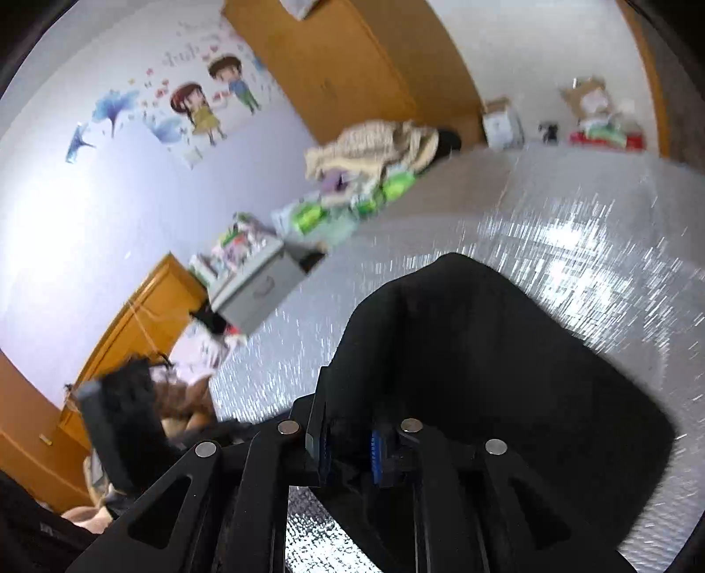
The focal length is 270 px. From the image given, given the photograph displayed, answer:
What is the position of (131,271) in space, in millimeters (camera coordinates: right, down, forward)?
(-1191, -173, 1119)

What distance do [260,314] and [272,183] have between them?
799 millimetres

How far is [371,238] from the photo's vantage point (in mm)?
454

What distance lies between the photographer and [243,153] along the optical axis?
4.166 ft

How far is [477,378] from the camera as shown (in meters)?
0.177

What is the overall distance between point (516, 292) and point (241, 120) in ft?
5.262

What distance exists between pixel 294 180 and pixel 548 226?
1507mm

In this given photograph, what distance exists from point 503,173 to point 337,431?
481 millimetres

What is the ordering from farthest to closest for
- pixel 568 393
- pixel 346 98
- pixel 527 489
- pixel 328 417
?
pixel 346 98, pixel 568 393, pixel 328 417, pixel 527 489

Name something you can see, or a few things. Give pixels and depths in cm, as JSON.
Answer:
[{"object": "black garment", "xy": [485, 352], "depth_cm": 18.6}, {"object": "silver quilted mat", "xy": [573, 242], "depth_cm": 22.0}]

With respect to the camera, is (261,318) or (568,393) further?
(261,318)

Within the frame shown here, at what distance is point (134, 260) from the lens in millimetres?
1116

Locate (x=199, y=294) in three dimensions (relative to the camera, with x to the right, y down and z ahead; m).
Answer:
(-0.753, -0.045, 1.212)

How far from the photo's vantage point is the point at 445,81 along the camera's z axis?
0.853 meters

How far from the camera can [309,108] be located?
3.978ft

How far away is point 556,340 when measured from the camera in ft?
0.541

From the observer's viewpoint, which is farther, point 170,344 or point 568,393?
point 170,344

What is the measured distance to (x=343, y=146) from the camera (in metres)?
0.893
